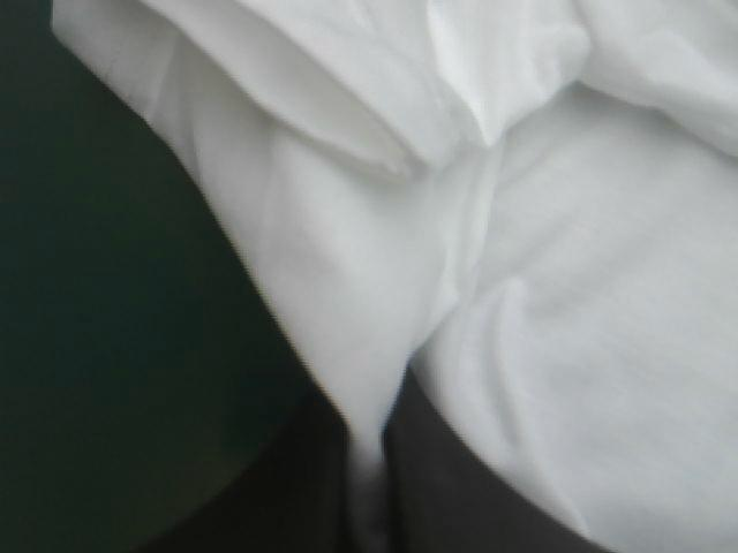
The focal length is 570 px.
### the depth at the cloth seen at (x=461, y=230) (inches)?
4.8 inches

### Length of the straight line joining pixel (x=610, y=485) and the cloth seen at (x=461, y=230) (inches)?
2.3 inches

### How far away from the viewer does pixel (x=541, y=205) sit (inches)?
4.7 inches

### Could you estimate how far pixel (x=197, y=522) is from the camera (inches)?
2.5 inches

